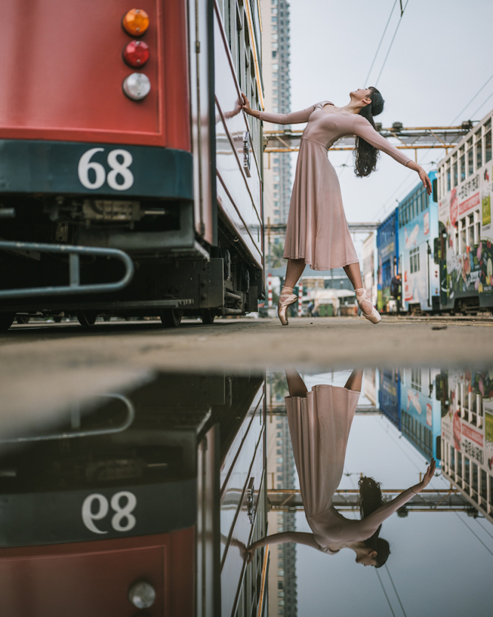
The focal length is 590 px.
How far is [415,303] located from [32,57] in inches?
736

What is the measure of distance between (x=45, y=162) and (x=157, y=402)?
201 centimetres

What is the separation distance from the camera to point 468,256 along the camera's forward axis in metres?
13.1

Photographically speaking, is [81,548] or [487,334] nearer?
[81,548]

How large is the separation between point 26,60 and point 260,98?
5.52 meters

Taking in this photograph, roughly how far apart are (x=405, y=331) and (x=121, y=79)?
224 cm

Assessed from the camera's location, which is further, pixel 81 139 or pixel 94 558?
pixel 81 139

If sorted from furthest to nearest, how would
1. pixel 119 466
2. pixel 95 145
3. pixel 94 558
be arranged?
pixel 95 145
pixel 119 466
pixel 94 558

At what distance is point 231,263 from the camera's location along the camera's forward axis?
654 centimetres

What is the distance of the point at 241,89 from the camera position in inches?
222

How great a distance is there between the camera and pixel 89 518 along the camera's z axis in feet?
2.29

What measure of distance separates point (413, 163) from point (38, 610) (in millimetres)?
5219

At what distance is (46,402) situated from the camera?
1350 mm

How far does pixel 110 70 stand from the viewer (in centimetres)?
317

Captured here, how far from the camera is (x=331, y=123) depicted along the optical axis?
513cm

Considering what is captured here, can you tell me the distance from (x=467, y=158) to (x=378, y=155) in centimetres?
872

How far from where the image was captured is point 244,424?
4.26 ft

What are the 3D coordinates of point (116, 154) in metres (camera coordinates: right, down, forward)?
(-0.67, -0.80, 3.04)

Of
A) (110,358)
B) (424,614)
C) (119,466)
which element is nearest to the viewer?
(424,614)

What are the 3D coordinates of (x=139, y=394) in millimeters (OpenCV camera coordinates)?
(-271, 218, 1483)

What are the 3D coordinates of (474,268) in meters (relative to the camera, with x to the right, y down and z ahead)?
(4.90, -0.85, 12.60)

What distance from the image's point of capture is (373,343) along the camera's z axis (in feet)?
9.16
